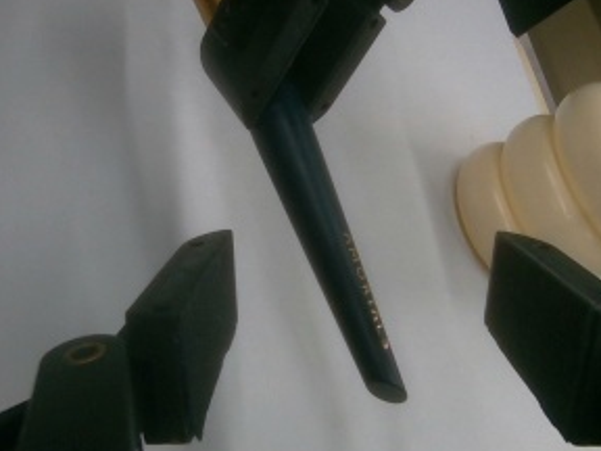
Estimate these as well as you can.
[INFO] pixel 520,324 depth: 9 centimetres.
[INFO] pixel 88,272 depth value: 14 centimetres.
[INFO] camera range to pixel 583,431: 7 centimetres.
